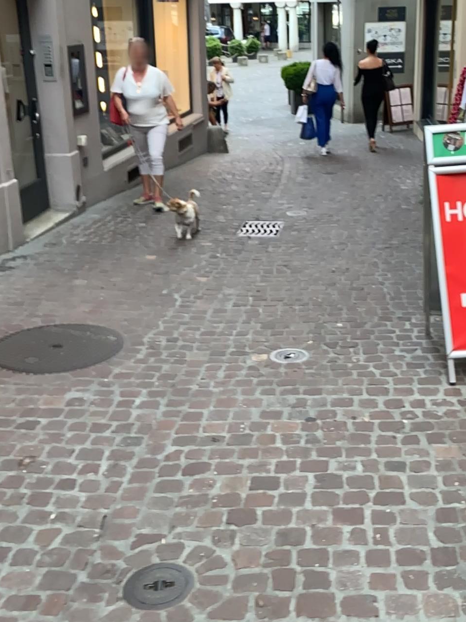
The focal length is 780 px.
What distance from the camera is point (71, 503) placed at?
9.42 ft

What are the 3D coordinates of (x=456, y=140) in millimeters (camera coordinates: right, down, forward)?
(1061, -808, 3622)

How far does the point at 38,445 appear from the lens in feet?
10.8

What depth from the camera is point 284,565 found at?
245 centimetres

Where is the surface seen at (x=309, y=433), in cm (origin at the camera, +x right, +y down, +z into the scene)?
(31, 50, 324)

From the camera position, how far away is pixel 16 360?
4.15 meters

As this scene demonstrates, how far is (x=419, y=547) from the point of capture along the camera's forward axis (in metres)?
2.46

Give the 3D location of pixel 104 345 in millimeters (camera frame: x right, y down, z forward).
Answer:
(-694, 184, 4332)

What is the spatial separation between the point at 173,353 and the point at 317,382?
2.82 ft

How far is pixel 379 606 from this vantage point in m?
2.24

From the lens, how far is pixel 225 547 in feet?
8.42

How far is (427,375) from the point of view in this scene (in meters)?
3.76

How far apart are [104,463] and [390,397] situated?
1.28 meters

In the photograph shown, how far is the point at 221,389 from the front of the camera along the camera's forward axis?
3.73 m
